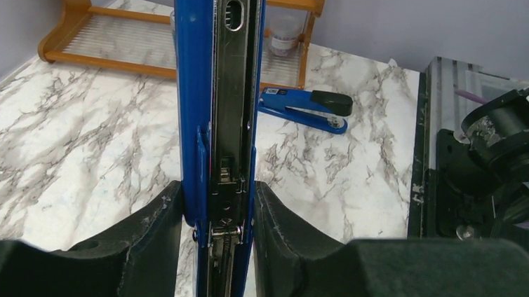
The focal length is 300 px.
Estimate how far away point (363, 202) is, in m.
0.42
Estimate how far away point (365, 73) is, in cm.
59.6
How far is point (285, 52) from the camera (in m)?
0.58
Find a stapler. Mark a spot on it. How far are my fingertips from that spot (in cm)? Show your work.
Where the fingertips would meet: at (219, 188), depth ~ 14.9 cm
Stapler: at (313, 108), depth ~ 48.1 cm
Ahead = object depth - fingertip depth = 48.1 - 14.9 = 33.2 cm
Right of the fingertips ~ 13.2 cm
Down from the fingertips ~ -8.5 cm
Straight-line distance = sqrt(ahead**2 + right**2 + down**2) = sqrt(33.2**2 + 13.2**2 + (-8.5)**2) = 36.7 cm
